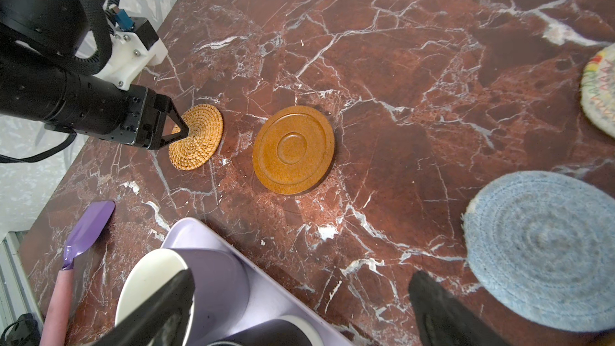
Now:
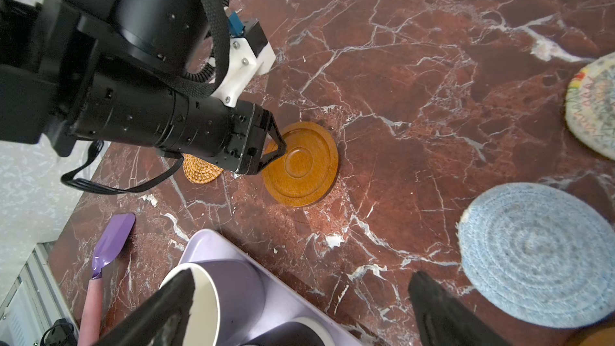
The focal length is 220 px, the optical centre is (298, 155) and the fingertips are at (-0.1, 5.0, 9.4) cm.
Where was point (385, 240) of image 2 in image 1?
[383, 232]
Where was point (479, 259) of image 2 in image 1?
[487, 253]
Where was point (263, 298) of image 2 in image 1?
[247, 294]
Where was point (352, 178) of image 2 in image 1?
[349, 165]
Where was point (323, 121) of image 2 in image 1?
[320, 106]
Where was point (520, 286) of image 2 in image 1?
[533, 284]
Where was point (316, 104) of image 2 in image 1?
[313, 89]
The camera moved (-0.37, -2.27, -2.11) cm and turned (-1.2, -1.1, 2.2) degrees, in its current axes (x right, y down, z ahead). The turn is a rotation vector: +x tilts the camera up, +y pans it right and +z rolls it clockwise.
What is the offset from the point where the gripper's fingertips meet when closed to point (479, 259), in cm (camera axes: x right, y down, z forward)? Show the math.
Match in image 1: (487, 253)
Lens distortion: small
Without the rotation = (487, 253) rotated by (1.2, 1.1, -2.2) degrees = (496, 242)
Disparity in x = 496 - 479 = 17 px
Pixels from centre = 496 - 298 = 198 px
Depth = (focal length · move right - pixels from centre · move ahead) / disparity = (220 · (-0.37) - 198 · (-2.11)) / 17 = (-81.4 - (-417.78)) / 17 = 336.38 / 17 = 19.8 cm
Right of the camera ≈ 16.5 cm
Down from the camera ≈ 8.8 cm
Offset = (right, down, depth) - fingertips = (16.5, 8.8, 19.8) - (-0.1, 5.0, 9.4) = (16.6, 3.8, 10.4) cm
Is that point where the fingertips would close? no
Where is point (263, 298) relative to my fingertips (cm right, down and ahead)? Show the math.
Match in image 1: (247, 294)
Lens distortion: small
Without the rotation = (247, 294) rotated by (1.2, 1.1, -2.2) degrees = (257, 289)
Disparity in y = 289 - 298 = -9 px, too small to triangulate
Depth ≈ 26.3 cm
Right of the camera ≈ -4.1 cm
Down from the camera ≈ 16.1 cm
Offset = (right, down, depth) - fingertips = (-4.1, 16.1, 26.3) - (-0.1, 5.0, 9.4) = (-4.0, 11.1, 16.9) cm
Is that point where the fingertips would close? no
